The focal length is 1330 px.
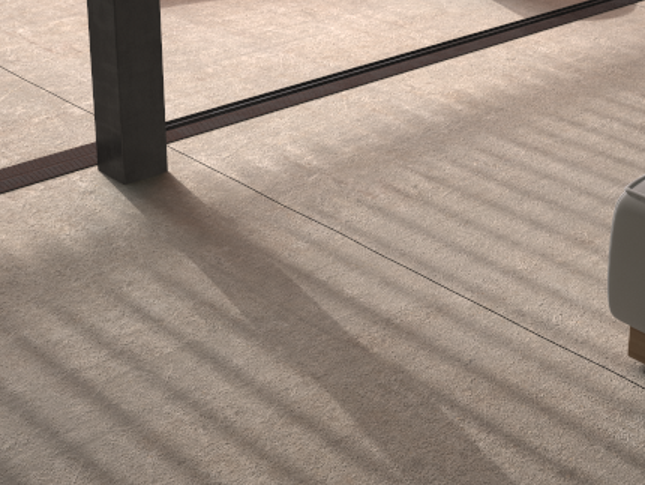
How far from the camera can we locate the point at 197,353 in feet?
8.62

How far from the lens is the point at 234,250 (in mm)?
3004

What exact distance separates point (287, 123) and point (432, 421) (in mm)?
1444

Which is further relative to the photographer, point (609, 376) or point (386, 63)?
point (386, 63)

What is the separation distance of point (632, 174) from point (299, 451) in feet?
4.57

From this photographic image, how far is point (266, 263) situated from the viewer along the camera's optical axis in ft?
9.66

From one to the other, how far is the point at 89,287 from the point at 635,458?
120 cm

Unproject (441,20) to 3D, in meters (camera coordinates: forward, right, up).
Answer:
(4.57, 0.41, 0.77)

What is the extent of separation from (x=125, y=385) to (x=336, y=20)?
2308 millimetres

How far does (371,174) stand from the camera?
132 inches

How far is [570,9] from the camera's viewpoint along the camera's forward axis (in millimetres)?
4608

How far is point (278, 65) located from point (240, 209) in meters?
1.08

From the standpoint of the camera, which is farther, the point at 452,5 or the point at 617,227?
the point at 452,5

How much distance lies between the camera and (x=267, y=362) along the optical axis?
2591 millimetres

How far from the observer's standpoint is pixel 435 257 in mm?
2952

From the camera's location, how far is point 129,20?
3155 mm

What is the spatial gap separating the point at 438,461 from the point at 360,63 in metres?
2.09

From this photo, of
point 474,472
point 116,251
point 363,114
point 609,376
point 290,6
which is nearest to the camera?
point 474,472

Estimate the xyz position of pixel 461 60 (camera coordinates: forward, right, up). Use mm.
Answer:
(4127, 432, 567)

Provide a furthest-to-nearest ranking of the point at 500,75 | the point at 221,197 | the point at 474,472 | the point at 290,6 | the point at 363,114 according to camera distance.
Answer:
the point at 290,6 > the point at 500,75 > the point at 363,114 > the point at 221,197 > the point at 474,472

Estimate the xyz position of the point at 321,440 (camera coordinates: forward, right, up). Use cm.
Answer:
(236, 0, -34)

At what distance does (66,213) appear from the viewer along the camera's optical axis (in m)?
3.18
